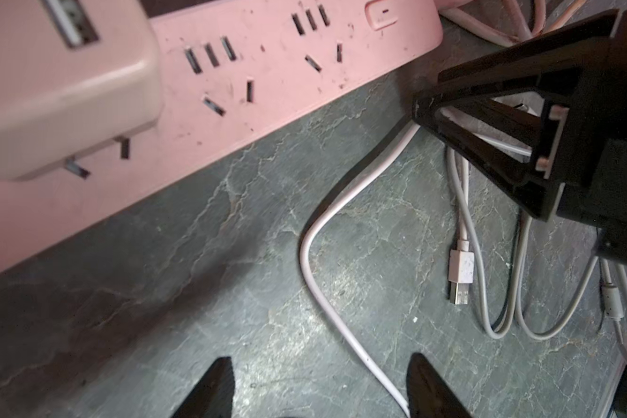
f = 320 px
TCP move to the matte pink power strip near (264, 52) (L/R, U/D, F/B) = Left 2 centimeters, up 8 centimeters, forward 6 centimeters.
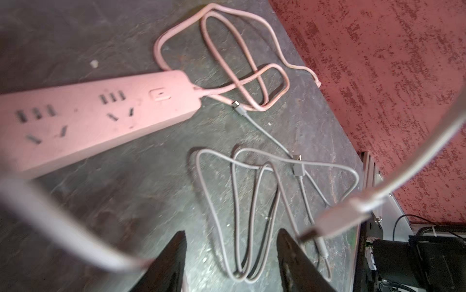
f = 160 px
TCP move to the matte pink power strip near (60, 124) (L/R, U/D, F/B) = Left 11 centimeters, up 5 centimeters, forward 4 centimeters.
